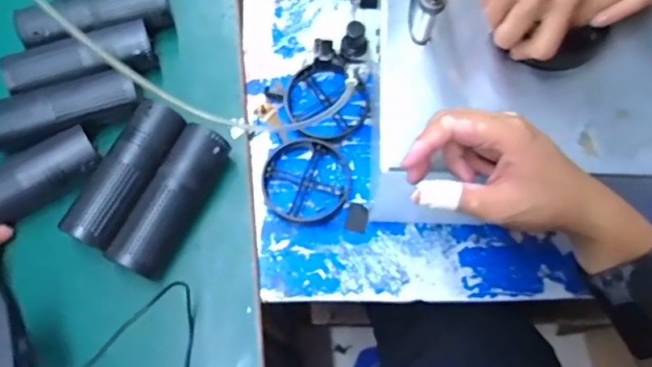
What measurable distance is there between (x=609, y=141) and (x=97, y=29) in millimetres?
554

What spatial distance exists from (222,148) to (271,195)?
8.1cm

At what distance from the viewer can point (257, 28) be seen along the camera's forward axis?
67.3 cm

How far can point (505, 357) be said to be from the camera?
21.41 inches

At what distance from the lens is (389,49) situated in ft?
1.590

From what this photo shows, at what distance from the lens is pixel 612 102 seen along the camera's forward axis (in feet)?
1.482

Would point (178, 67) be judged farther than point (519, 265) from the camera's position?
Yes

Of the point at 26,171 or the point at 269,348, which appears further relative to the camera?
the point at 269,348

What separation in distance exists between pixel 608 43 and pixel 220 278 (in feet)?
1.460

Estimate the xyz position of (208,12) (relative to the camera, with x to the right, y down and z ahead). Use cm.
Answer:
(-15.4, -22.4, 67.3)

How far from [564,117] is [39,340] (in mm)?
548

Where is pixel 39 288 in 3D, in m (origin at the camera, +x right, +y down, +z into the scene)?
(-0.303, 0.111, 0.542)

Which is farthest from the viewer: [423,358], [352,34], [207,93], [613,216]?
[207,93]

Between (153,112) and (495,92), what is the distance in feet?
1.128

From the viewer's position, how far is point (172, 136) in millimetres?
545

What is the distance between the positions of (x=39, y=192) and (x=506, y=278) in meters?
0.501

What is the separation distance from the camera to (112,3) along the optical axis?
0.607 meters

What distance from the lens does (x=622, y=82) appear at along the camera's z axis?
454 mm

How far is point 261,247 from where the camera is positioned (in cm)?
56.1

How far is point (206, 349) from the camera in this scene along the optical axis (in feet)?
1.679

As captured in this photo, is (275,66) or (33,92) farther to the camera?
(275,66)

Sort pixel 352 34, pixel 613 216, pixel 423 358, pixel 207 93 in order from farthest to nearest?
pixel 207 93 > pixel 423 358 > pixel 352 34 > pixel 613 216

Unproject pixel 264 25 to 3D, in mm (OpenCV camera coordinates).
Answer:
(-80, -208, 674)
